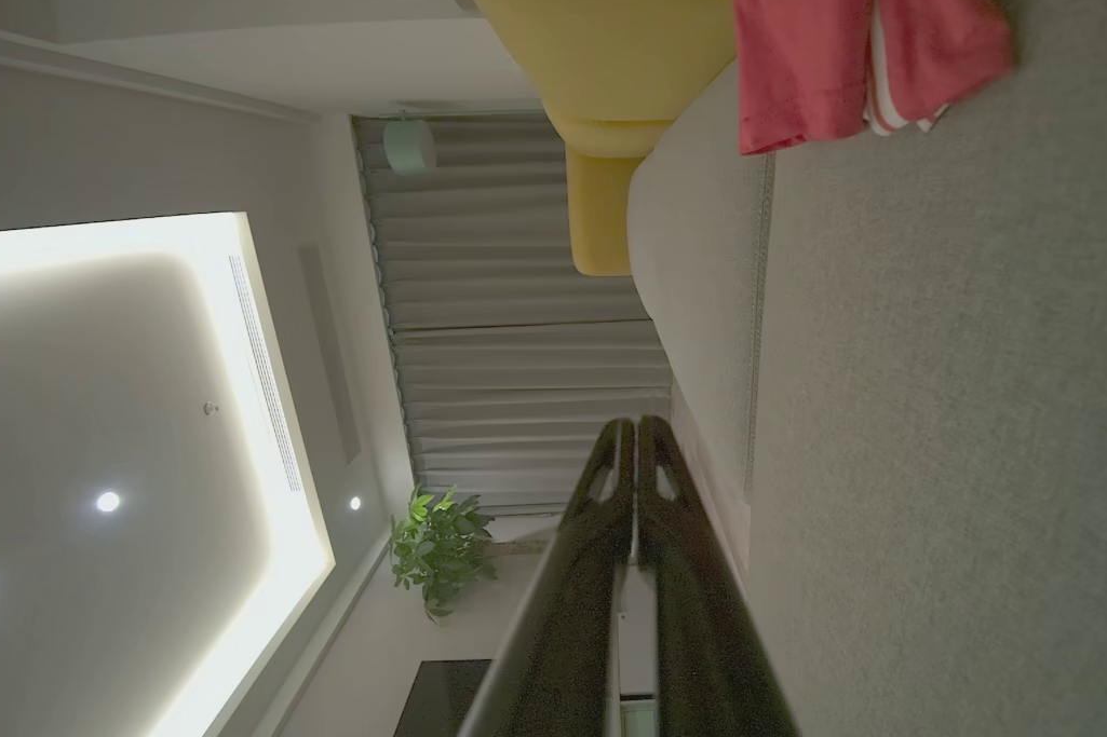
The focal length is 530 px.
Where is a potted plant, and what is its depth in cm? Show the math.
Position in the image: (440, 538)
Opposite edges: (437, 502), (446, 614)
Apparent size = sqrt((446 - 437)^2 + (614 - 502)^2) = 112 px
Physical size: about 67.7 cm
Depth = focal length * physical size / apparent size = 530 * 67.7 / 112 = 320.4 cm
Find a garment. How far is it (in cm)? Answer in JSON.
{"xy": [872, 39], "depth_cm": 17.6}
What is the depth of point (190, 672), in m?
2.062
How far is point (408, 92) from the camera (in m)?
2.482
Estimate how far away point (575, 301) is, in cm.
364.6
